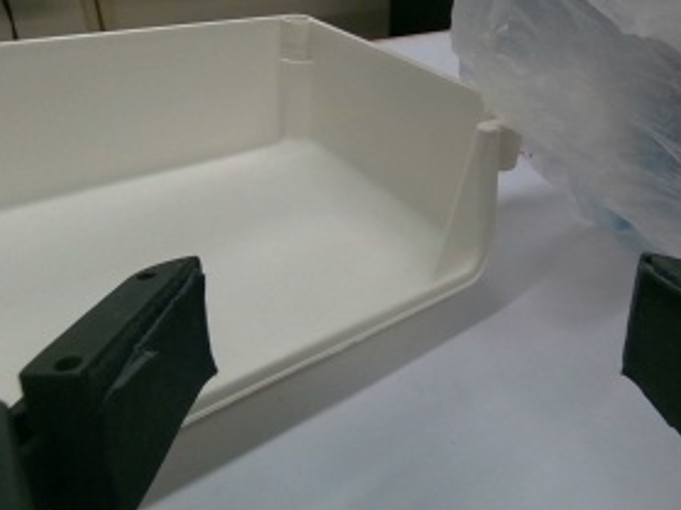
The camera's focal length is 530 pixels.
farther from viewpoint the spot at pixel (508, 62) vs the spot at pixel (113, 106): The spot at pixel (113, 106).
less depth (the spot at pixel (50, 298) vs the spot at pixel (201, 301)): The spot at pixel (201, 301).
distance camera to the spot at pixel (306, 477): 0.172 meters.
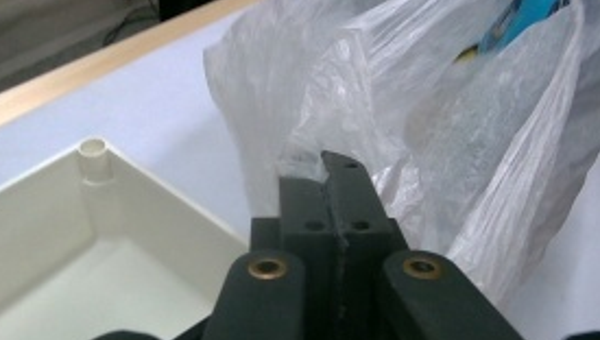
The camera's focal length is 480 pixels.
farther from viewpoint the spot at pixel (321, 221) vs the spot at pixel (561, 251): The spot at pixel (561, 251).
less depth (the spot at pixel (156, 282) vs the spot at pixel (452, 277)): The spot at pixel (452, 277).
distance camera to the spot at pixel (583, 299): 0.360 meters.
